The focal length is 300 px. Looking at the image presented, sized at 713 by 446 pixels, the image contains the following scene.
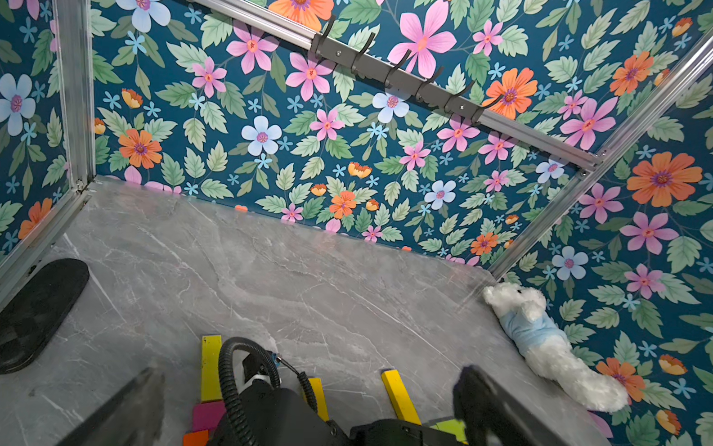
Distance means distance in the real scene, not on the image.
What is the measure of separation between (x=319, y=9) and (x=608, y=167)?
803 mm

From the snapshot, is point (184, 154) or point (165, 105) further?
point (184, 154)

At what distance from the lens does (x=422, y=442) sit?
0.755ft

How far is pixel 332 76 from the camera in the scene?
0.598 m

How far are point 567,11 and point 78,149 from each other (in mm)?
994

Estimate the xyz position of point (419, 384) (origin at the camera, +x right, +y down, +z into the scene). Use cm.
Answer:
(11.0, 27.6, 58.9)

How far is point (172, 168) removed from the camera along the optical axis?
24.86 inches

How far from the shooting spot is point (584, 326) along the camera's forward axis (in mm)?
854

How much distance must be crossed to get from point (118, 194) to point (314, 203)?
430 millimetres

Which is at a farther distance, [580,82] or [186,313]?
[580,82]

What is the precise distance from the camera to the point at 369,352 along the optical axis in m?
0.587

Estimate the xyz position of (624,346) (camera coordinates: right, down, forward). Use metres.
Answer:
(0.596, 0.257, 0.780)

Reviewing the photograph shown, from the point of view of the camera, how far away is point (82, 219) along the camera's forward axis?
1.612 ft

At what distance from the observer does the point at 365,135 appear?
693 mm

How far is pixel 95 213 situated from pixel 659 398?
118.2 centimetres

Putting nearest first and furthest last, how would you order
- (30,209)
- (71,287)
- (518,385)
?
(71,287) → (30,209) → (518,385)

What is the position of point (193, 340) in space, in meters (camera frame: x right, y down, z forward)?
(-0.252, 0.170, 0.445)

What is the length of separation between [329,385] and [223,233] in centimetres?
35.7

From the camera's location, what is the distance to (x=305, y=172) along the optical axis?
71.2 cm

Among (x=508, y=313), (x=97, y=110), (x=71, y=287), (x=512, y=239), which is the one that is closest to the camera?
(x=71, y=287)

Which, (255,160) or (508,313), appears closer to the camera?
(255,160)

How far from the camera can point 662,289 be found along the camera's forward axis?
2.425 ft

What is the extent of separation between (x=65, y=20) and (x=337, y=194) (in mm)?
596
